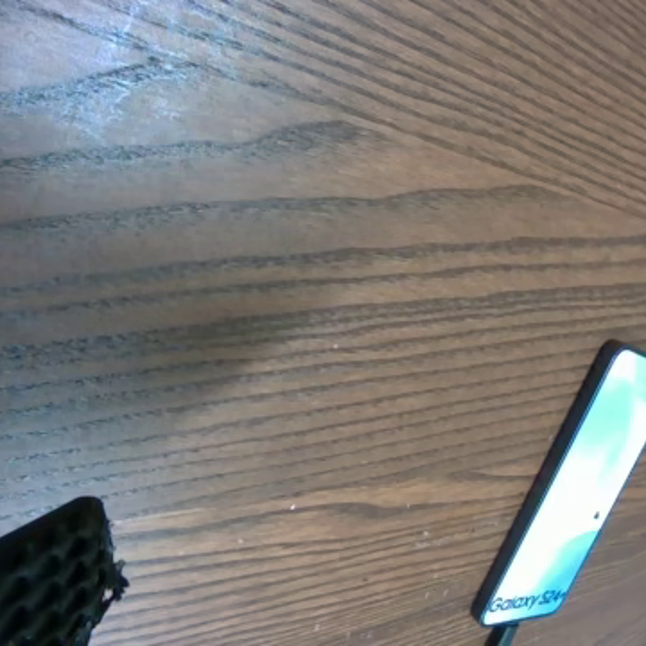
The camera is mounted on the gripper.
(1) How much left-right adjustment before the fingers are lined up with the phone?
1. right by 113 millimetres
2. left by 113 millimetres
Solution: 1
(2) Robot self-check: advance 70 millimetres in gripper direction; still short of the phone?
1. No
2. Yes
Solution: 2
